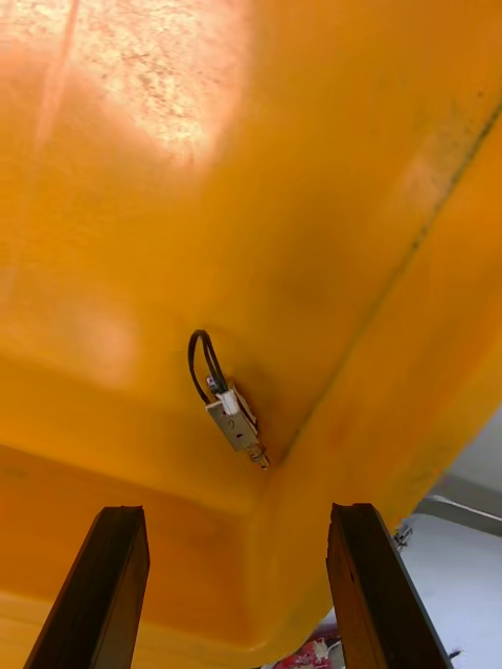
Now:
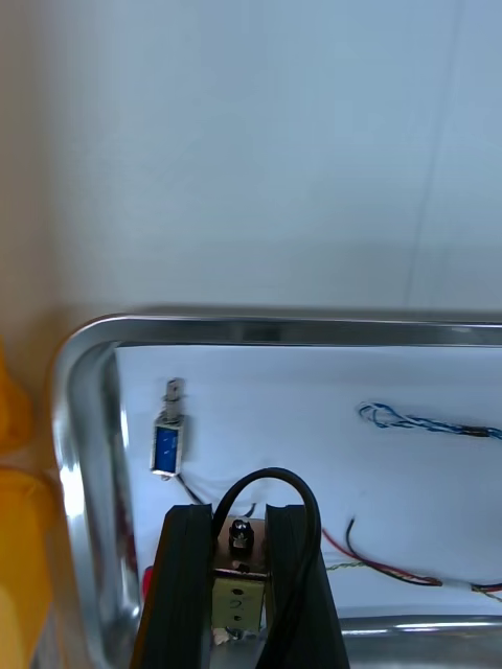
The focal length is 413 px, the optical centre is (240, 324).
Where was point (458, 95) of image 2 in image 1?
out of view
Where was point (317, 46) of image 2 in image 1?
out of view
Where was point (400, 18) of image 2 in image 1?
out of view
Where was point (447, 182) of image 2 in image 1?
out of view
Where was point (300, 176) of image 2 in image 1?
out of view
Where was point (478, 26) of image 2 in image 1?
out of view
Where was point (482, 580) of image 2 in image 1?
out of view
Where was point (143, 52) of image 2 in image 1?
out of view
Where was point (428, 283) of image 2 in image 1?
out of view
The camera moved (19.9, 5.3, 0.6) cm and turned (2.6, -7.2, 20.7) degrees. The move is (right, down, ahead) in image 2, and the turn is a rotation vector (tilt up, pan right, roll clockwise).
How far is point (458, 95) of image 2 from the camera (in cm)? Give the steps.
In image 1: out of view, so can't triangulate
Depth ~ 17.8 cm
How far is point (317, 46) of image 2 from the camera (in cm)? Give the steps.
In image 1: out of view, so can't triangulate
Depth ~ 16.9 cm
